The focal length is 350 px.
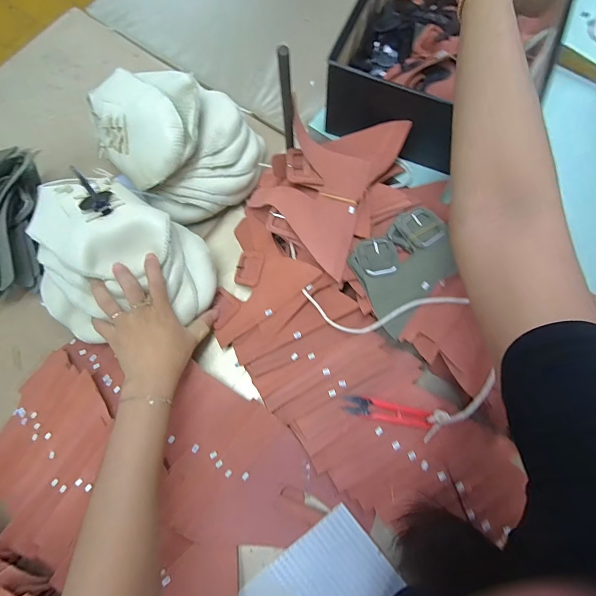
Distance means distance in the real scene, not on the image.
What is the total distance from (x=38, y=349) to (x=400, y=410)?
1.589ft

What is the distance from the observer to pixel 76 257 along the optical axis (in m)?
0.40

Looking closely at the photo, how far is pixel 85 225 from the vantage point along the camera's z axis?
0.40m

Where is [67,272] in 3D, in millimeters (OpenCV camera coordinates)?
(-269, -30, 408)

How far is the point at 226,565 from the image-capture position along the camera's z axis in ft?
1.29

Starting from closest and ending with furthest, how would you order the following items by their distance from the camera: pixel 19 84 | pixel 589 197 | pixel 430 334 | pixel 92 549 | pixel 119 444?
pixel 92 549 → pixel 119 444 → pixel 430 334 → pixel 589 197 → pixel 19 84

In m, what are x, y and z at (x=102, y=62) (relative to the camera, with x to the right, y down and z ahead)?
(-0.338, -0.409, 0.608)

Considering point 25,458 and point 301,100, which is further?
point 301,100

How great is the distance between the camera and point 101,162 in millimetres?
545

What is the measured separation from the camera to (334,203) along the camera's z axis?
1.440ft

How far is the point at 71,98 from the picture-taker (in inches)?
23.18

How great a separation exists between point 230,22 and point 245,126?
0.30 metres

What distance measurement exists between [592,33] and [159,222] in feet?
2.26

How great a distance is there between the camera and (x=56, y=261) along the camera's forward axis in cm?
41.2

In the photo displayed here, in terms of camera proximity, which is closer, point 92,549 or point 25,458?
point 92,549

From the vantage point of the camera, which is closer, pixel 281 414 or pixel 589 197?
pixel 281 414

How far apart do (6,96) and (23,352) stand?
17.95 inches

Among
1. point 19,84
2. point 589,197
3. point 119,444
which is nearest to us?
point 119,444

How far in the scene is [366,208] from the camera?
0.44m

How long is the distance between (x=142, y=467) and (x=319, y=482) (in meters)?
0.20

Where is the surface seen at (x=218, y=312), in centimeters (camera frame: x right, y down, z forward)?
(-10.5, 1.9, 46.4)

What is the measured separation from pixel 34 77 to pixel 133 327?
536 mm

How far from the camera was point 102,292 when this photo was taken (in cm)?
39.5
